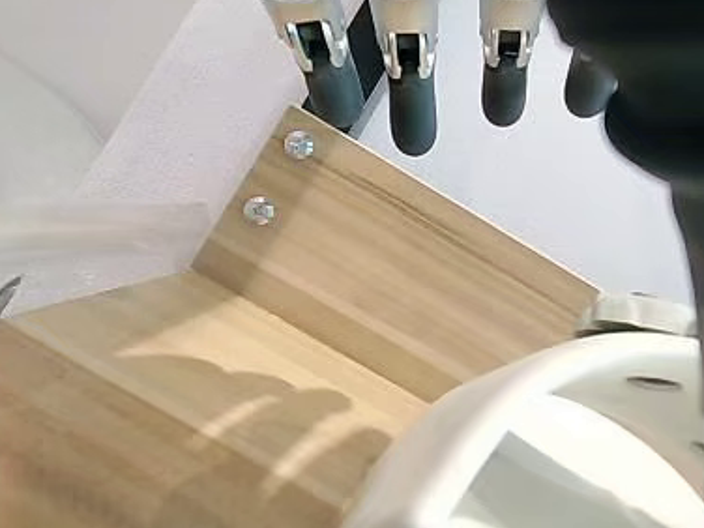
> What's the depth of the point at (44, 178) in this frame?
0.699 m
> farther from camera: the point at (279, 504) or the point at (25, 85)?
The point at (25, 85)
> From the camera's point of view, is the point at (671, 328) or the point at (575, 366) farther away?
The point at (671, 328)
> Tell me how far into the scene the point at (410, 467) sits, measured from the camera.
0.087 m
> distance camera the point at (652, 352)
0.109 m
